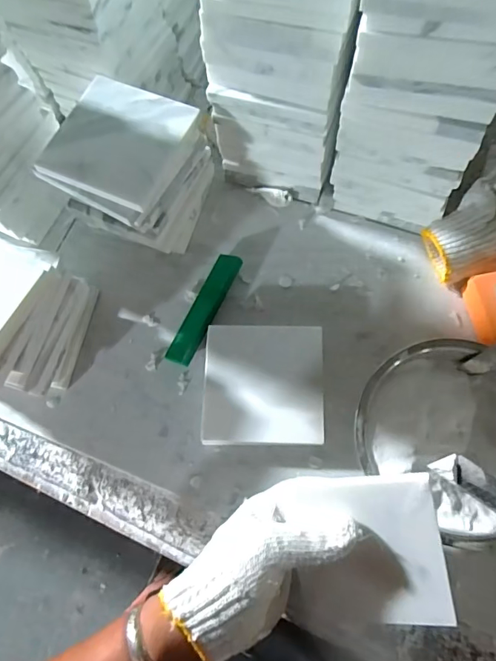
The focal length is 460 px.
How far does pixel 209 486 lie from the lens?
0.380 meters

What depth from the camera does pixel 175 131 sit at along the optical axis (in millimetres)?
366

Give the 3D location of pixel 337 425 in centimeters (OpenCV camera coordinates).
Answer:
(7.6, 8.0, 39.1)

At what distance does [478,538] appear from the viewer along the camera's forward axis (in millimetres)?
326

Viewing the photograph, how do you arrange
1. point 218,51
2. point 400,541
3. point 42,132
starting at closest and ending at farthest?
point 400,541
point 218,51
point 42,132

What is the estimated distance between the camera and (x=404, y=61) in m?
0.282

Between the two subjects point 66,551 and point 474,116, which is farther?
point 66,551

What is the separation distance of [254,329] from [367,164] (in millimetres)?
168

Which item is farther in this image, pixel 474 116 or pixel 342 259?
pixel 342 259

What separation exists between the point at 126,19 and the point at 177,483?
40.5 centimetres

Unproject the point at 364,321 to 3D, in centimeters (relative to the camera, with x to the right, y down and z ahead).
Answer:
(10.7, -0.8, 42.0)

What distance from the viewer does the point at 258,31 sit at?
30.7 cm

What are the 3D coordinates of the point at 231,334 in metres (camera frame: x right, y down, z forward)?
(-0.014, 0.003, 0.401)

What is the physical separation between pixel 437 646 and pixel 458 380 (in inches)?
7.80

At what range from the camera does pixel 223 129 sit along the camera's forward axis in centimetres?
40.8

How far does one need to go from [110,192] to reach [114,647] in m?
0.315

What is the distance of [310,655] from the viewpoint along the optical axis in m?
0.461

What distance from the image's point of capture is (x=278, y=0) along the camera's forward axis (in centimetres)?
28.6

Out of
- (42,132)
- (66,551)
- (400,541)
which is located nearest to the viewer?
(400,541)

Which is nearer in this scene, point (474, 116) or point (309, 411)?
point (474, 116)

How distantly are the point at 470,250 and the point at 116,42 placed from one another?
0.359 meters

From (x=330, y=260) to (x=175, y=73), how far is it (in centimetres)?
27.2

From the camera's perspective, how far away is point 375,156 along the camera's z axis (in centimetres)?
36.9
